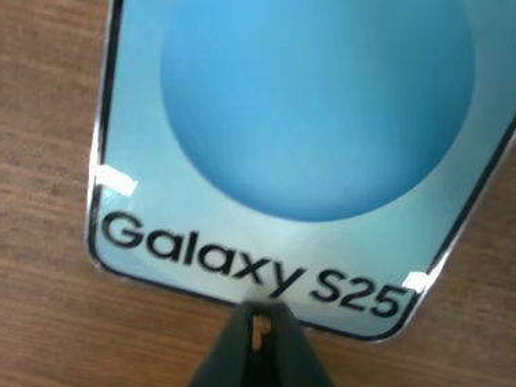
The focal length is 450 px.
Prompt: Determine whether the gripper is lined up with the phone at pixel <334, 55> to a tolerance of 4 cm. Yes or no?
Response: No.

